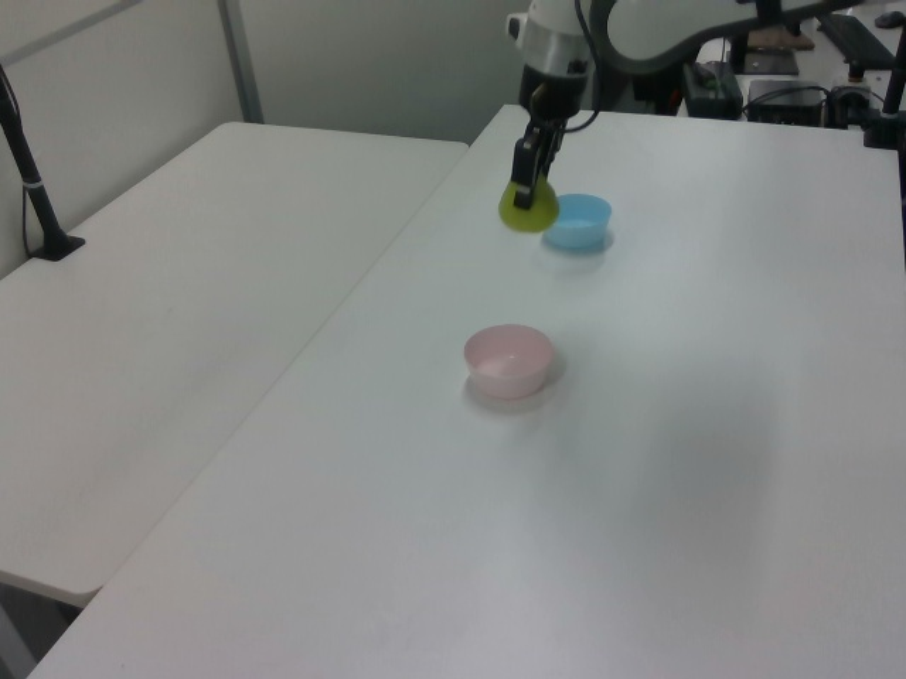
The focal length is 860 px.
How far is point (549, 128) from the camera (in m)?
1.019
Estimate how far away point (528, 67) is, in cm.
99.2
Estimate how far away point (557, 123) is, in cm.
104.0
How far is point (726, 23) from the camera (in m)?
0.798
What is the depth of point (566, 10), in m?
0.908
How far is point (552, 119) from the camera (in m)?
0.992
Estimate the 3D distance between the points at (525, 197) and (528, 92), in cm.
13.0
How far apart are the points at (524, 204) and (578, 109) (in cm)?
13.1
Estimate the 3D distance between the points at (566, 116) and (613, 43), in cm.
17.2
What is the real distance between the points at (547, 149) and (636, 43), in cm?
22.6
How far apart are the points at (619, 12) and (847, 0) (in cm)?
20.0
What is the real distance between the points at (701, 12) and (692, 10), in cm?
0.8
